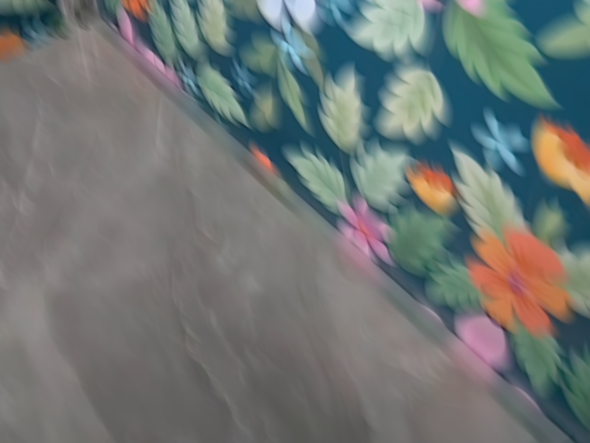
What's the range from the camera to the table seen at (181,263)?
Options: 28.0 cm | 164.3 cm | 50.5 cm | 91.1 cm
50.5 cm
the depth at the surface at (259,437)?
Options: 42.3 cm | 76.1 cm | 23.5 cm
42.3 cm
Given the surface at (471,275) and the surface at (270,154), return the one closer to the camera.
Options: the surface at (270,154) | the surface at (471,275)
the surface at (471,275)
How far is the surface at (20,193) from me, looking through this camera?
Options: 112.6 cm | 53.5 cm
53.5 cm
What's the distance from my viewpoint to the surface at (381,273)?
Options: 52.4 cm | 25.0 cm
52.4 cm
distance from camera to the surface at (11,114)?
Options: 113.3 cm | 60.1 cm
60.1 cm
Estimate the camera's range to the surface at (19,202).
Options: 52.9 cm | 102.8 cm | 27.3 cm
52.9 cm
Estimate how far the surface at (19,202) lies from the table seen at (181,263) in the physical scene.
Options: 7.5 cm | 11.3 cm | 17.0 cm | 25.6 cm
17.0 cm
